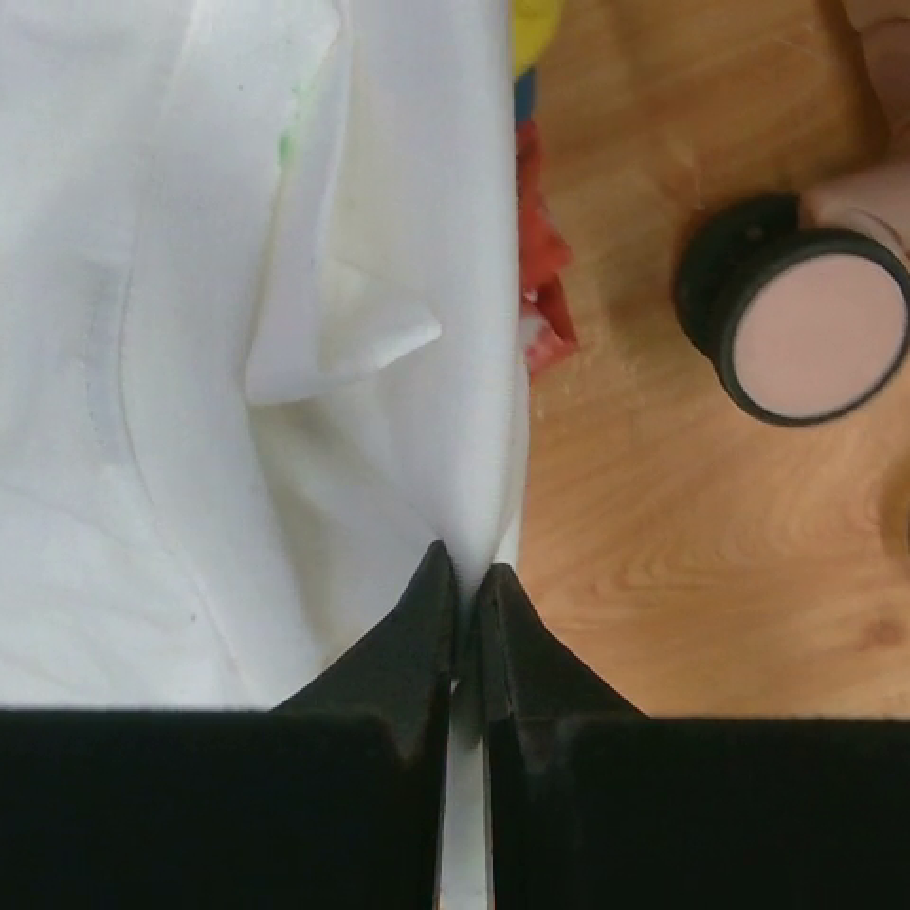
Input: Does moving the caster wheel to the image centre require decreasing its x-coordinate?
Output: yes
Input: If you kept only the pixel columns with index above width / 2, would the caster wheel still be visible?
Output: yes
